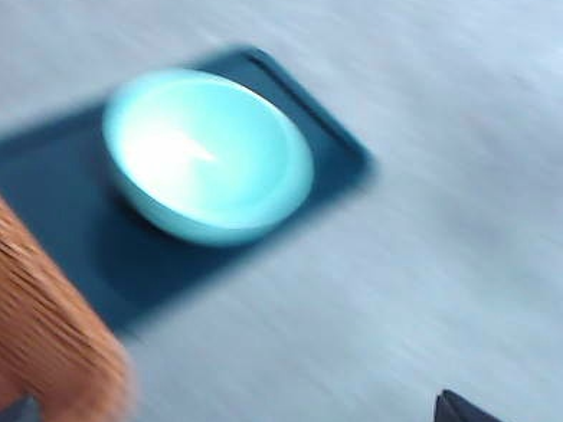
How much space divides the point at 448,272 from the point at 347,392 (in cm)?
13.5

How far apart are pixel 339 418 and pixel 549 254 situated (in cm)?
24.5

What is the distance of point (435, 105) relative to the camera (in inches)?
23.66

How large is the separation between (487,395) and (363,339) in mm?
89

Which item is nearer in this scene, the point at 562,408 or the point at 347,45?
the point at 562,408

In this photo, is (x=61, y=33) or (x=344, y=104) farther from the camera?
(x=344, y=104)

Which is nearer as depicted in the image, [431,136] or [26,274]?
[26,274]

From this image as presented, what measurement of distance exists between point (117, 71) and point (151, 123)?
3.93 inches

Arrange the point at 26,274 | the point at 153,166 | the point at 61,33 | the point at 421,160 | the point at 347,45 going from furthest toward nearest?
the point at 347,45 → the point at 421,160 → the point at 61,33 → the point at 153,166 → the point at 26,274

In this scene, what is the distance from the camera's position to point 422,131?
57.2cm

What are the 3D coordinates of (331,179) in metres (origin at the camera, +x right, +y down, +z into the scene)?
(0.038, -0.024, 0.501)

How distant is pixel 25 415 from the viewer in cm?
11.0

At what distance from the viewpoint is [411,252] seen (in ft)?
1.59

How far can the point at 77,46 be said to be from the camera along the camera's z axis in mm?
504

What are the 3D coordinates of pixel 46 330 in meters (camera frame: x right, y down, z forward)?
(-0.115, 0.058, 0.310)

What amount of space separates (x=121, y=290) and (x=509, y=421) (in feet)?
0.85

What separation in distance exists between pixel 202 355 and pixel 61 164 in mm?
161

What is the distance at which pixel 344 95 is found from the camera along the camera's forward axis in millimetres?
570

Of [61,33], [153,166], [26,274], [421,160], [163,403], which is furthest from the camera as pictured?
[421,160]

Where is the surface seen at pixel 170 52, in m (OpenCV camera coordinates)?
(-0.090, -0.128, 0.534)

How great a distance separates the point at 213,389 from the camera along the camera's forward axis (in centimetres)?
37.0

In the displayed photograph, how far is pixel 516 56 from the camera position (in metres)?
0.69

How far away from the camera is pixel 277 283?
0.43m
